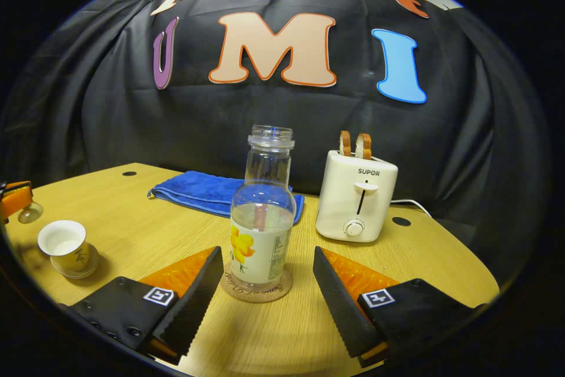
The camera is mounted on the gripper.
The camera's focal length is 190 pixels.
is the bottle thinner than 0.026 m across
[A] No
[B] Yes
[A] No

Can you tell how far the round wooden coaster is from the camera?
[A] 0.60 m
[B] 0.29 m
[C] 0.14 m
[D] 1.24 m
[C] 0.14 m

